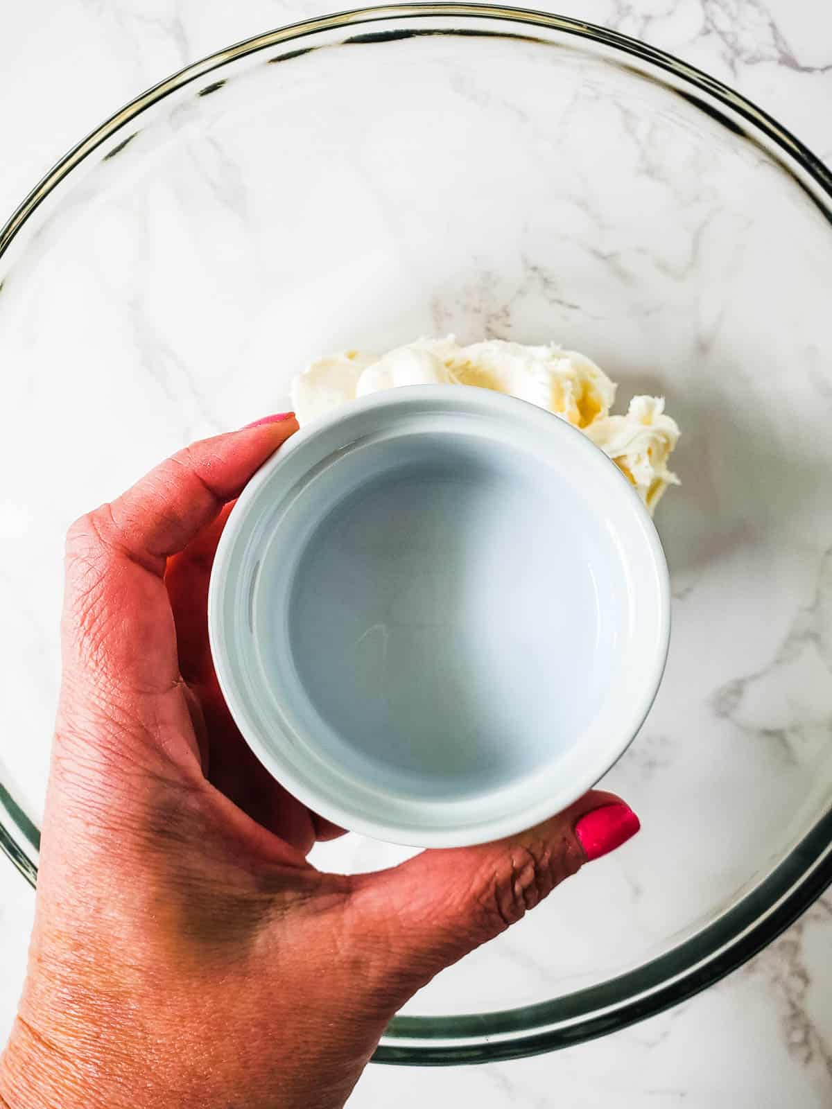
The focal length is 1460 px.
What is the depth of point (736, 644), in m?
0.340
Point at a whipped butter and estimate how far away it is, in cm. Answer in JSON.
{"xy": [515, 380], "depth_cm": 31.9}
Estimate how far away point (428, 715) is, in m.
0.308
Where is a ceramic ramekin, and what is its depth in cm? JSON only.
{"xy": [438, 615], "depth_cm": 30.9}
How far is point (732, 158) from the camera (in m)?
0.341
